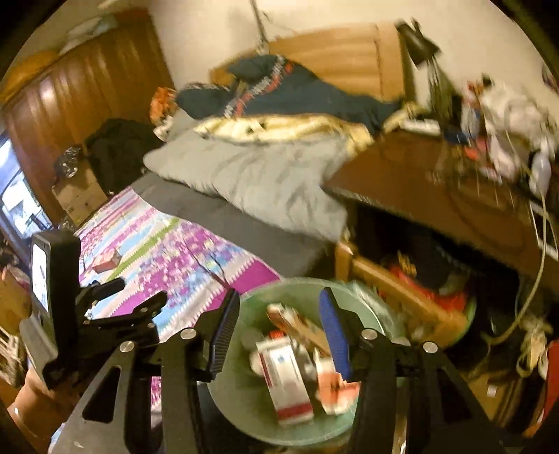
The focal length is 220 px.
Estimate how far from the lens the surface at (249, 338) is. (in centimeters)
34.0 cm.

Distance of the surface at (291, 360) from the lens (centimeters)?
30.0 cm.

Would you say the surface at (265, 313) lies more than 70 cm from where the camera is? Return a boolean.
False

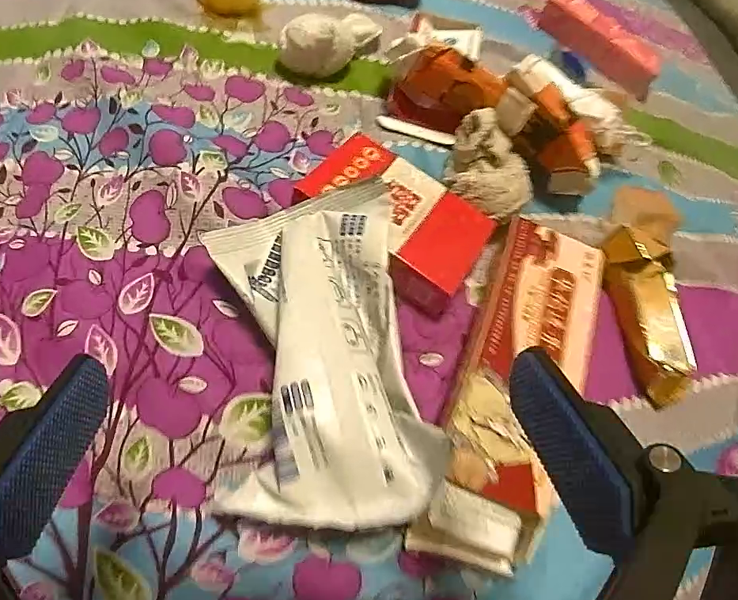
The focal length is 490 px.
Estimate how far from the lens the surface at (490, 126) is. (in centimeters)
24.4 cm.

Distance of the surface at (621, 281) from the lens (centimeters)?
25.4 cm.

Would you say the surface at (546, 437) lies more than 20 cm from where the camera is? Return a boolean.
False

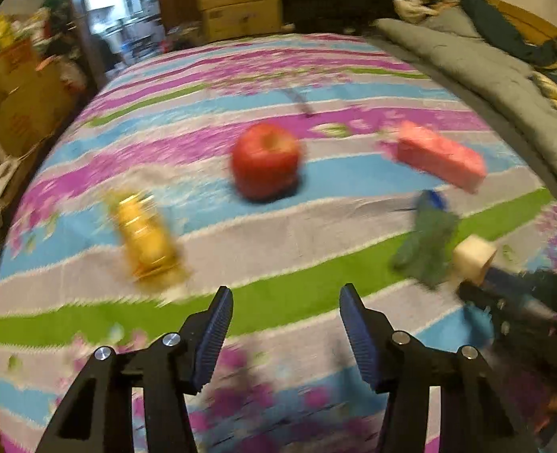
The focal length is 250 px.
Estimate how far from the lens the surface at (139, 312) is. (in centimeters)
17.9 cm.

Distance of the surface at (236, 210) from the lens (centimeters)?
24.6 cm.

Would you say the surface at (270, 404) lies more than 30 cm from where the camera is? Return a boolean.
False

